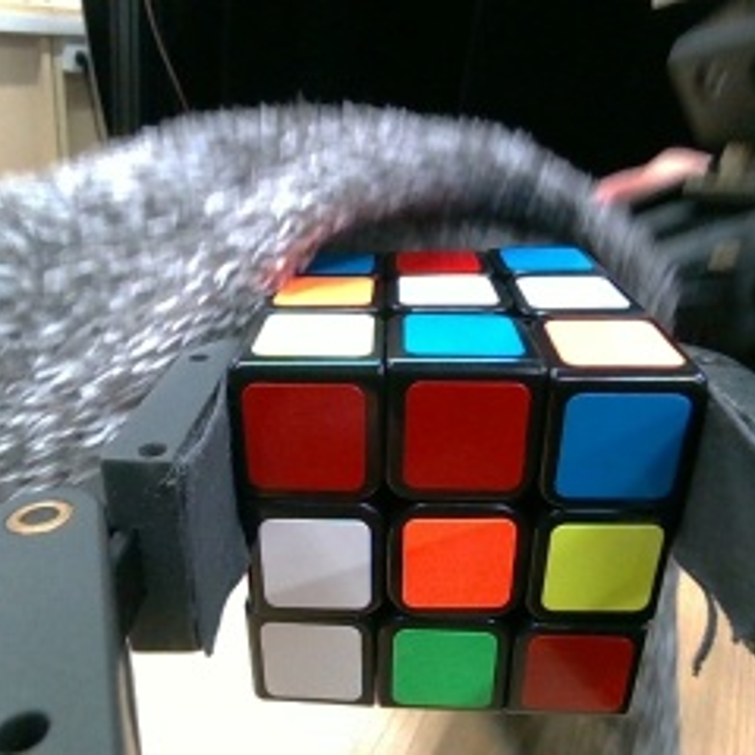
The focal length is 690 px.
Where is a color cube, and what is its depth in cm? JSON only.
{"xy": [467, 397], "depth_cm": 8.1}
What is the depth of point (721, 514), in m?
0.078
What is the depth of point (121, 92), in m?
1.400
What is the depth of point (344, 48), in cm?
127.3
